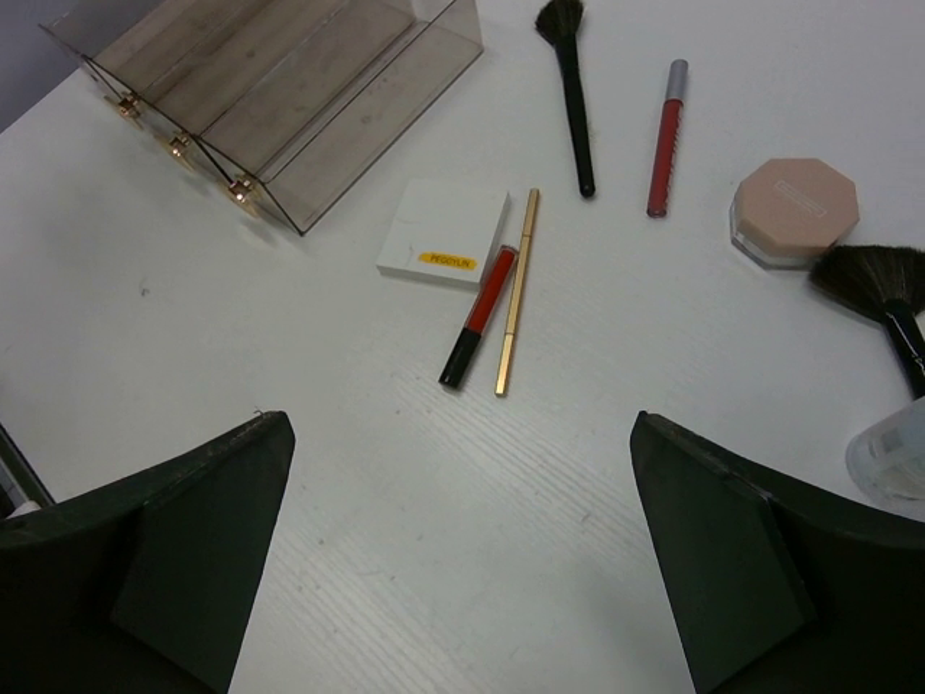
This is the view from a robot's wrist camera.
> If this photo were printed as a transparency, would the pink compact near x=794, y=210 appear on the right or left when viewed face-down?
left
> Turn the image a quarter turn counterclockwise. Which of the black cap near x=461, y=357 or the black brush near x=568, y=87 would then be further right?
the black cap
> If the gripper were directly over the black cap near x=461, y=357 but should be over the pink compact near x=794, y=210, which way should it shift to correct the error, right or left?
right
